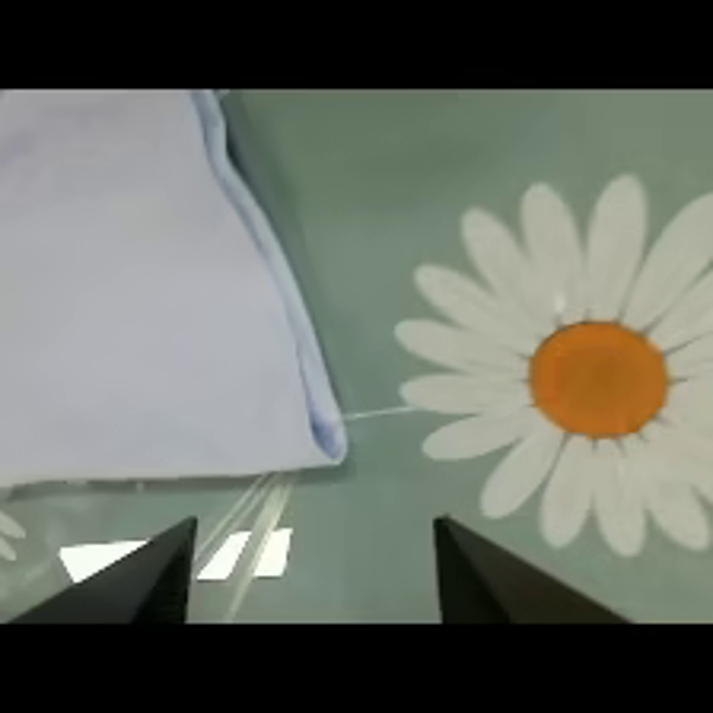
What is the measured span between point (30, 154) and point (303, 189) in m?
0.102

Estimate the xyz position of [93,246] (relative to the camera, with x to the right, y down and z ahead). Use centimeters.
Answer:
(-7.7, -5.4, 26.1)

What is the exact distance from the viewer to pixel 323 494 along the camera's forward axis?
0.272 meters

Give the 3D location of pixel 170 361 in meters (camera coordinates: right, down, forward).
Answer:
(-0.051, -0.013, 0.268)

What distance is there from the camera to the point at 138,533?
1.037ft

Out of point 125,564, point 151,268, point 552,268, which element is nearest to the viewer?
point 125,564

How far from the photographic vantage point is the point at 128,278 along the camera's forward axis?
0.855 ft

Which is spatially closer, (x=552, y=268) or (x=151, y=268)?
(x=552, y=268)

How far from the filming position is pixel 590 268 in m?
0.208

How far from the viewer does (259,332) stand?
0.252 m

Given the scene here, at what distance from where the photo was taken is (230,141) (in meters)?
0.232

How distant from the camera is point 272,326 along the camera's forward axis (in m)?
0.249

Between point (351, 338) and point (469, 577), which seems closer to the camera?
point (469, 577)

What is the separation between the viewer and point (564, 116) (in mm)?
196

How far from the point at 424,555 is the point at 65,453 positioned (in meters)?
0.148

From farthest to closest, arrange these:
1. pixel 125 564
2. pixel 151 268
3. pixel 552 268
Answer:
pixel 151 268 > pixel 552 268 > pixel 125 564

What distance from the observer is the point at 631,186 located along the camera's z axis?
0.196m

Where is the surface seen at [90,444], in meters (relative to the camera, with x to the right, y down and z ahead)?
(-0.087, 0.019, 0.290)

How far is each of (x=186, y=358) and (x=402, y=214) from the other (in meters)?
0.095

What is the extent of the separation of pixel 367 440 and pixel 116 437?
10.0cm

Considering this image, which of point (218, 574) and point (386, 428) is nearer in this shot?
point (386, 428)

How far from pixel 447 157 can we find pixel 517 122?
0.068ft

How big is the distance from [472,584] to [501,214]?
107 mm
